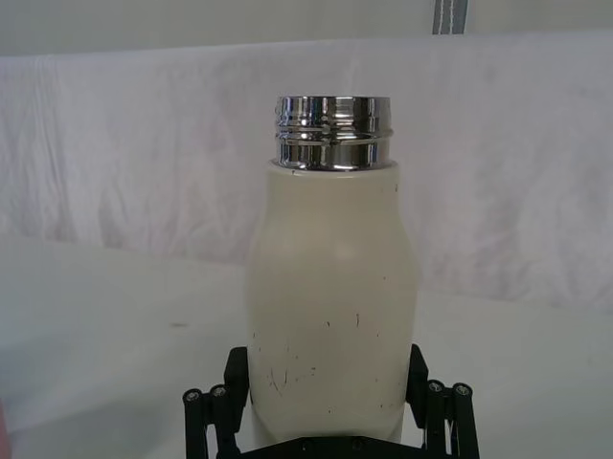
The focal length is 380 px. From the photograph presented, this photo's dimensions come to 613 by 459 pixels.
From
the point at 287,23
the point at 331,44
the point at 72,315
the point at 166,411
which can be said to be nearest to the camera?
the point at 166,411

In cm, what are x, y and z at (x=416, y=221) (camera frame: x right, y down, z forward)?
(14.7, -2.0, 52.5)

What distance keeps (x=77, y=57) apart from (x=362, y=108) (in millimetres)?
675

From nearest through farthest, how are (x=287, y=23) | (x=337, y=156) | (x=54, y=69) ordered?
(x=337, y=156) < (x=54, y=69) < (x=287, y=23)

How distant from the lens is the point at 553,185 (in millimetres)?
464

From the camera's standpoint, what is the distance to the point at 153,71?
569 mm

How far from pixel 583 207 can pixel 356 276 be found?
0.466m

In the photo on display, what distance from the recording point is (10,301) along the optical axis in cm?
45.8

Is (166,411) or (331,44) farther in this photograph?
(331,44)

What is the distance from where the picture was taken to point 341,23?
0.692 meters

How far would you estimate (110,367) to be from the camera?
1.107ft

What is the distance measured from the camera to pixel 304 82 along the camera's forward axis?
0.507 metres

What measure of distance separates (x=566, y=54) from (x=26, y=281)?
73.8cm

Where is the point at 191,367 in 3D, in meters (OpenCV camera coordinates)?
(-0.107, 0.119, 0.337)

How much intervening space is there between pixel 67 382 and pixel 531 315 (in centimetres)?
47.3

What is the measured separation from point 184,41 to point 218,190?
385 mm

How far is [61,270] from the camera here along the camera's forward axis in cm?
55.0

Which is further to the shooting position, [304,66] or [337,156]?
[304,66]

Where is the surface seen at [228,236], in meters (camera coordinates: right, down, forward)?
(-0.133, 0.002, 0.617)

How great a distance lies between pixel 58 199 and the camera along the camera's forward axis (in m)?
0.699

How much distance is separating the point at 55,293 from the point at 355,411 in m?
0.482

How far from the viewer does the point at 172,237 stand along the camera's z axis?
0.650 metres
